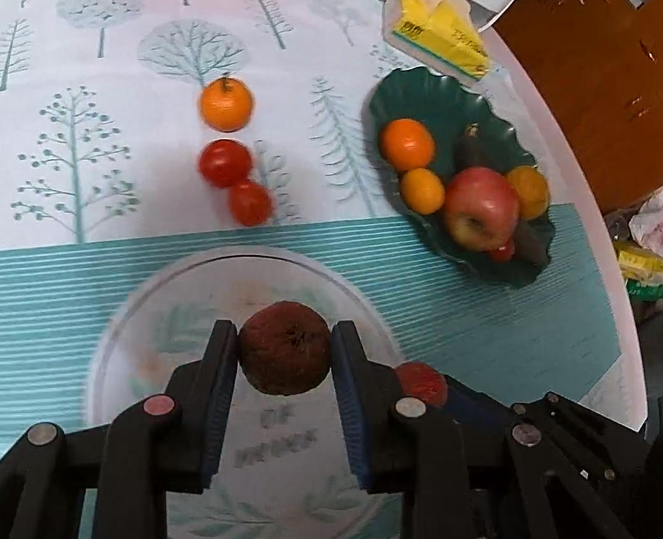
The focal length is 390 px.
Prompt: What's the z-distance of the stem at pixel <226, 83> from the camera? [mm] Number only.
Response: 237

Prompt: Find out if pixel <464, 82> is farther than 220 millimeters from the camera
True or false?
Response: True.

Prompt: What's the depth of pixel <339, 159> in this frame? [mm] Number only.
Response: 303

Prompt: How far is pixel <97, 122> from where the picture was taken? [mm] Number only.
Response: 219

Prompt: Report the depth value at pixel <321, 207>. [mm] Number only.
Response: 279

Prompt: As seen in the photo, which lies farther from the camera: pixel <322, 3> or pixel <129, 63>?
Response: pixel <322, 3>

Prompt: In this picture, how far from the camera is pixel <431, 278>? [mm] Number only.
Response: 305

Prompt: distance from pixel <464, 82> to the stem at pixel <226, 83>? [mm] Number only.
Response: 336

